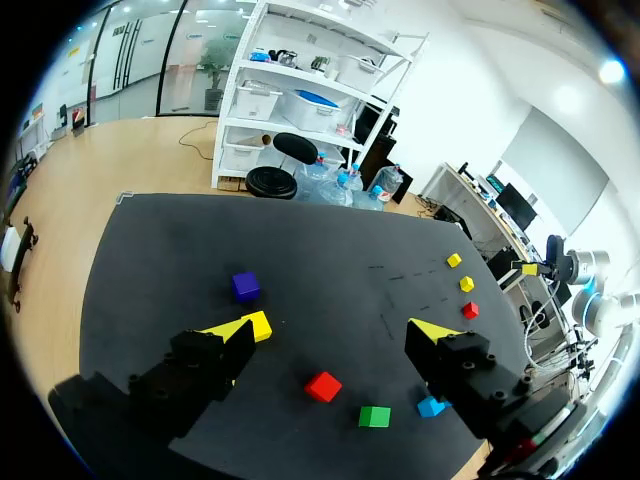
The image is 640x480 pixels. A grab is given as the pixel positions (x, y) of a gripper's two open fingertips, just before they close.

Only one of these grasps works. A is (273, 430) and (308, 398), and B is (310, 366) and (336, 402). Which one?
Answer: B

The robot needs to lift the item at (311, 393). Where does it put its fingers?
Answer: [[304, 374], [334, 399]]

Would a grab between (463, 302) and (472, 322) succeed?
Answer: Yes

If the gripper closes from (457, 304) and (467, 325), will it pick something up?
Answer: No

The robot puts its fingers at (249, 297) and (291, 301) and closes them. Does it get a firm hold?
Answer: No

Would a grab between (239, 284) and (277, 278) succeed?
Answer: No

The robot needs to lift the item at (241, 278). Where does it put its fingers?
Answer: [[226, 295], [261, 286]]

